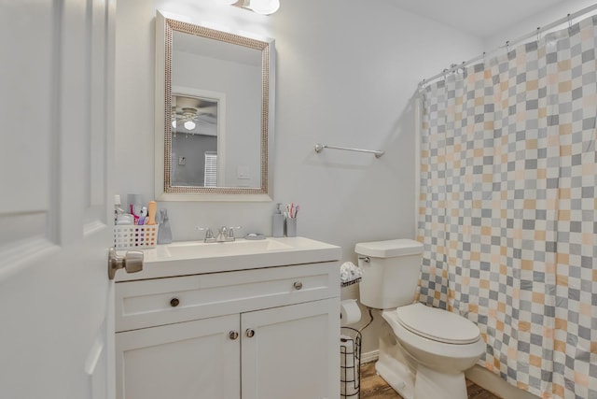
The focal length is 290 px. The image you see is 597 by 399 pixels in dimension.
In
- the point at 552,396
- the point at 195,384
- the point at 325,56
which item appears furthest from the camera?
the point at 325,56

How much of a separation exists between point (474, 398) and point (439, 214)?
1094mm

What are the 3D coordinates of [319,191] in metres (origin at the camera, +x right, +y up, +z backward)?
(0.13, 0.05, -1.88)

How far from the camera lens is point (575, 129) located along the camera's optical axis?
138cm

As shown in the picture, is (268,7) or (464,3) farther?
(464,3)

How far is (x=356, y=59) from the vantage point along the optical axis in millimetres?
2004

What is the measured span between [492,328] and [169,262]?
175 centimetres

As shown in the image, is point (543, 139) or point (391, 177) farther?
point (391, 177)

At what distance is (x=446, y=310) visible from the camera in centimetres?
190

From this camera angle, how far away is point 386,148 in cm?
213

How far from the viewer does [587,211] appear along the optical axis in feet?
4.35

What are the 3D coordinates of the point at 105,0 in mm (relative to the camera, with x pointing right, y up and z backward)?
(-349, 360, -532)

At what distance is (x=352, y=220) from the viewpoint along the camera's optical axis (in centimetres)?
198

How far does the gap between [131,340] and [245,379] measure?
18.0 inches

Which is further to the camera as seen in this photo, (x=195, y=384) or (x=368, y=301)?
(x=368, y=301)

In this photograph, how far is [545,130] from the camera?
148 cm

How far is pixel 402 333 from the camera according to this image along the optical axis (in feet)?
5.21

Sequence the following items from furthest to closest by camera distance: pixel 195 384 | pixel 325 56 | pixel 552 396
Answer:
pixel 325 56 → pixel 552 396 → pixel 195 384

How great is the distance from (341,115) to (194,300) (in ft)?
4.75

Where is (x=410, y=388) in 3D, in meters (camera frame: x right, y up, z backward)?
(0.65, -1.09, -1.70)

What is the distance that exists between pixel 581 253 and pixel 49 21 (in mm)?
1900

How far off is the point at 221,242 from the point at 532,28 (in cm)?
271

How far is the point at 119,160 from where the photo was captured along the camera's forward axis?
1.40 metres
